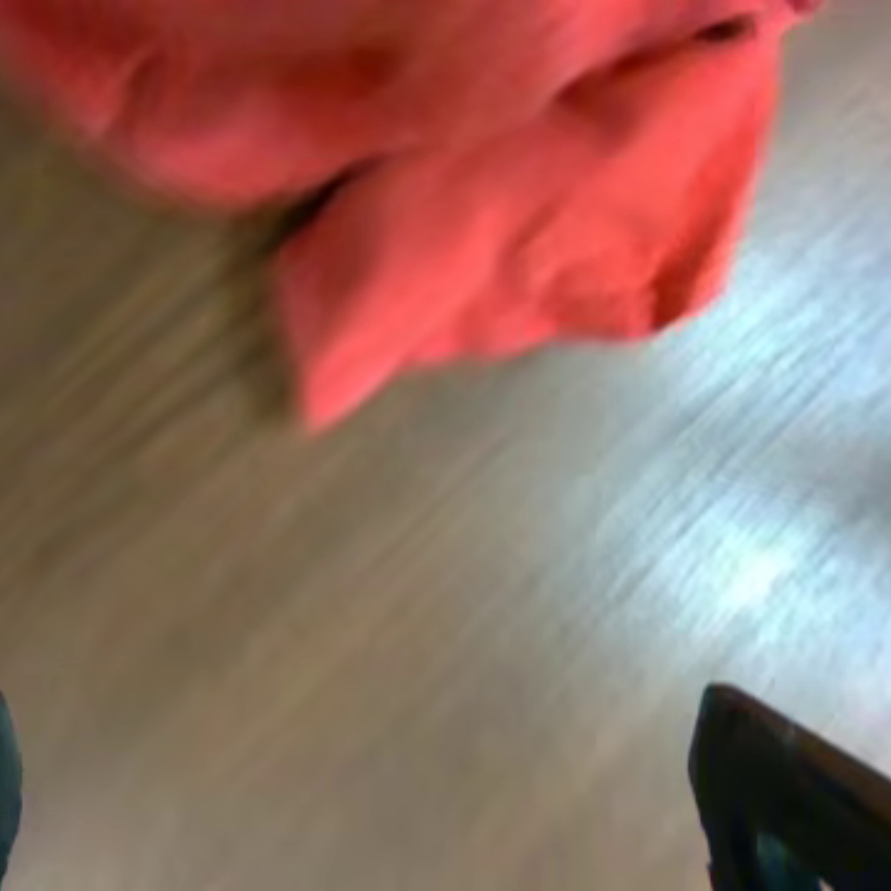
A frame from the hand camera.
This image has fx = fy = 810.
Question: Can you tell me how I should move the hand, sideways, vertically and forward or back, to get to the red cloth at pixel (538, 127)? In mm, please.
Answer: right: 48 / up: 55 / forward: 160

